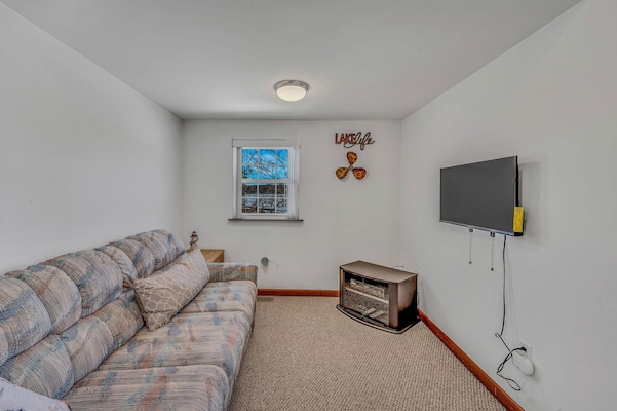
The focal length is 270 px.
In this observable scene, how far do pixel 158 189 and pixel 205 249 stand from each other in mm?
1026

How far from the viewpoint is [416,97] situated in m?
2.61

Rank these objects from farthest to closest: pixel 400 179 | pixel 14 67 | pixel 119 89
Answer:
pixel 400 179 > pixel 119 89 > pixel 14 67

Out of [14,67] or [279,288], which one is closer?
[14,67]

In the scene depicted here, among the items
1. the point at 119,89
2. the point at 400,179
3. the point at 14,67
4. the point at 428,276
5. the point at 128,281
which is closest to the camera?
the point at 14,67

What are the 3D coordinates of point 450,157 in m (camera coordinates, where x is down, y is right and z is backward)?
(-0.43, 1.26, -2.46)

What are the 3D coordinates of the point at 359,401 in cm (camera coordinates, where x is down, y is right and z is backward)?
(127, 33, -179)

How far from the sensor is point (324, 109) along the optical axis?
2.95 m

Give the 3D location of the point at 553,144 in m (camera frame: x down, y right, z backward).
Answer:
(-0.33, 1.31, -1.48)

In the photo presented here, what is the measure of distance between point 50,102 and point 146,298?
132 cm

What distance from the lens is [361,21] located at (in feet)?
4.65

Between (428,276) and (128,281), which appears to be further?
(428,276)

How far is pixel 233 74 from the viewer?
2044 mm

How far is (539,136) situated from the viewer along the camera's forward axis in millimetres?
1565

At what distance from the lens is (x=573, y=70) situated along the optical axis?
4.49ft

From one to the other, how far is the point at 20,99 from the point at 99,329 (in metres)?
1.28

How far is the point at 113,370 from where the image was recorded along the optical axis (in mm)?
1352

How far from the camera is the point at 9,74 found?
1.32 metres

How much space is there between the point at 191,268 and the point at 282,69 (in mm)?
1739

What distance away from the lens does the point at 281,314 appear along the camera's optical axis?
9.76ft

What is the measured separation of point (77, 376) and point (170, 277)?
783mm

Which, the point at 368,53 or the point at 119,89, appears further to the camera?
the point at 119,89

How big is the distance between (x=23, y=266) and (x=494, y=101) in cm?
303
